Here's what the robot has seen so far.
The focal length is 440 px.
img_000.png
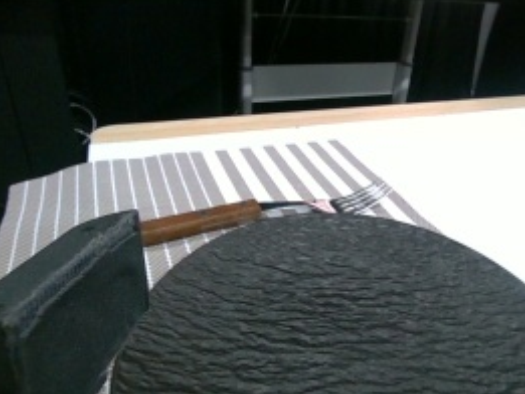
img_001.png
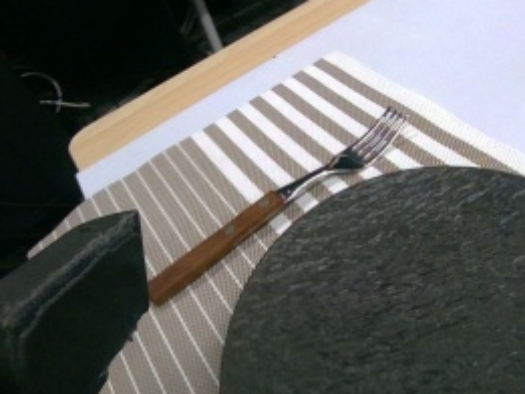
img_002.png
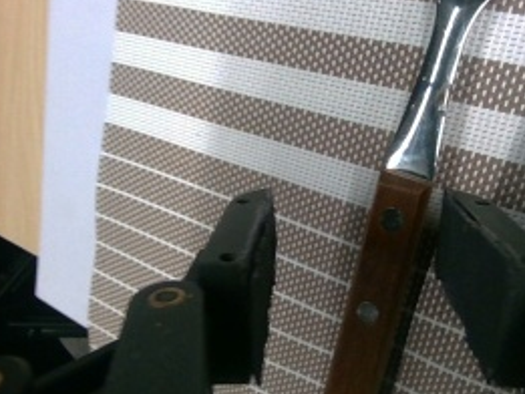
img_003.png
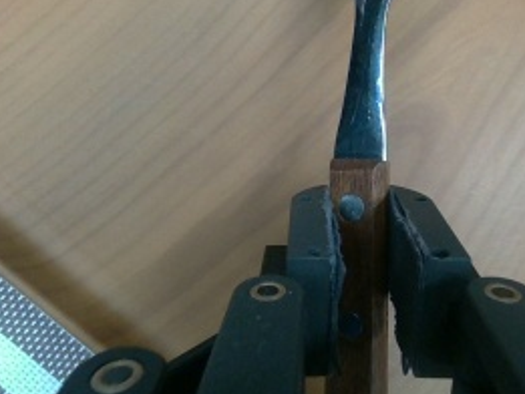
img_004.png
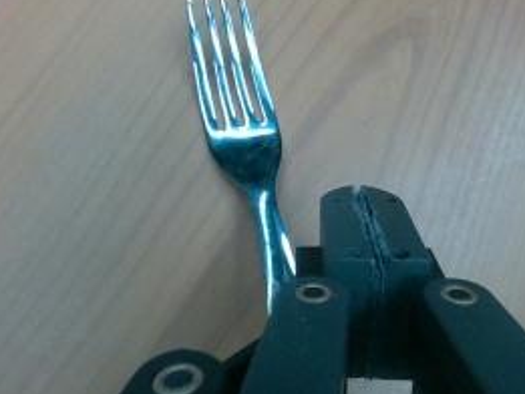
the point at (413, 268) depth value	73 mm
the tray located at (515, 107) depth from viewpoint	156 mm
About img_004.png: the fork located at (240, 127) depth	147 mm
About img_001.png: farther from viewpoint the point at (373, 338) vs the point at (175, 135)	The point at (175, 135)
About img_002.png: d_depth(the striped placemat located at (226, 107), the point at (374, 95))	28 mm
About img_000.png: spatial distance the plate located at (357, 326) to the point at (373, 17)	1742 mm
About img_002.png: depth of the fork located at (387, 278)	96 mm
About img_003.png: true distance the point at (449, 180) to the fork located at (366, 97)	54 mm
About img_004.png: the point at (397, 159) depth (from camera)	149 mm
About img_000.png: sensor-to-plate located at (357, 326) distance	210 mm
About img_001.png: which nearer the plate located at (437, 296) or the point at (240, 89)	The plate located at (437, 296)
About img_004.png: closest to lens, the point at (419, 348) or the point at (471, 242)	The point at (419, 348)
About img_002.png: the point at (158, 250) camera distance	171 mm
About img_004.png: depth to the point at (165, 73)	152 mm
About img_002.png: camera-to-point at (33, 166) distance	244 mm
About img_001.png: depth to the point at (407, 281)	214 mm
